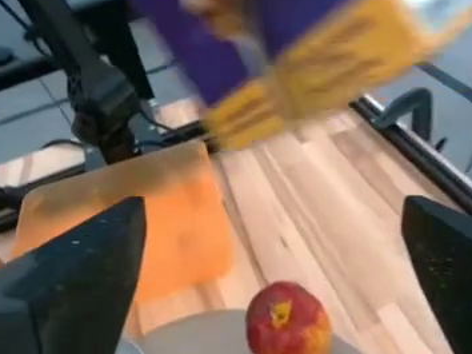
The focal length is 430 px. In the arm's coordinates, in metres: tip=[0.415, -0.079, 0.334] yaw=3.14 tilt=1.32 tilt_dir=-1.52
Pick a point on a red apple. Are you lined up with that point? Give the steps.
Red apple: pixel (290, 330)
Spot straight below the gripper: below the picture
Error right in the picture ~ -0.020 m
Error up in the picture ~ 0.120 m
Picture right, in the arm's axes = (cos(yaw), sin(yaw)) = (cos(3.14), sin(3.14)) = (-1.000, 0.002)
Picture up, in the arm's axes = (-sin(yaw), cos(yaw)) = (-0.002, -1.000)
Move = error right * picture right + error up * picture up = -0.020 * (-1.000, 0.002) + 0.120 * (-0.002, -1.000) = (0.020, -0.120) m
Goal = tip + move = (0.415, -0.079) + (0.020, -0.120) = (0.435, -0.199) m
Length of the move = sqrt(0.020**2 + (-0.120)**2) = 0.122 m
Lined up (within 0.02 m)? 0.122 >= 0.02, so no
